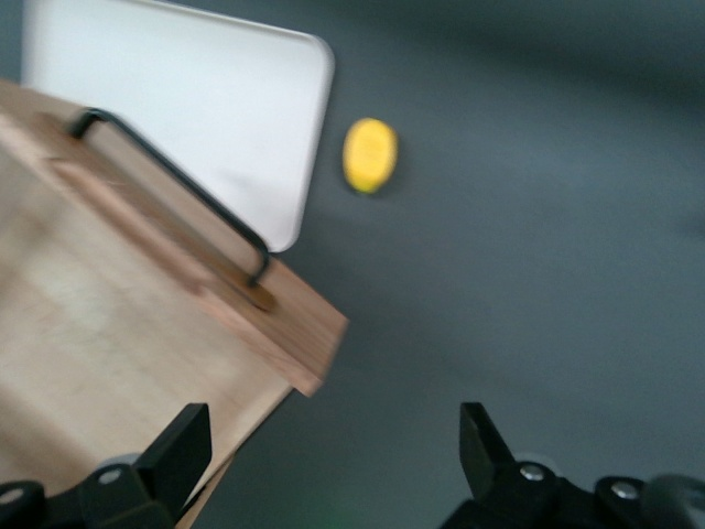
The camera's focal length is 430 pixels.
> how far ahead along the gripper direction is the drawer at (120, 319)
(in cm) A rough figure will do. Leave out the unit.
22
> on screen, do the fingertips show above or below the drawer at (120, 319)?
below
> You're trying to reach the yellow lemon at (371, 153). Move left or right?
right
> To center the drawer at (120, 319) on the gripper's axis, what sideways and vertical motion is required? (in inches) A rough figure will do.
left by 8, then down by 1
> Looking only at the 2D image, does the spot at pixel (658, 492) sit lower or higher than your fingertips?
lower
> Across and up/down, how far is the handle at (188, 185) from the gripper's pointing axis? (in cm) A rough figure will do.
left by 11, then up by 9
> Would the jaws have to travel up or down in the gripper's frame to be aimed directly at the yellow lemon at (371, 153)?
up
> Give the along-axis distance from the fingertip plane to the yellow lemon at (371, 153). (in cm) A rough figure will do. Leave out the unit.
35
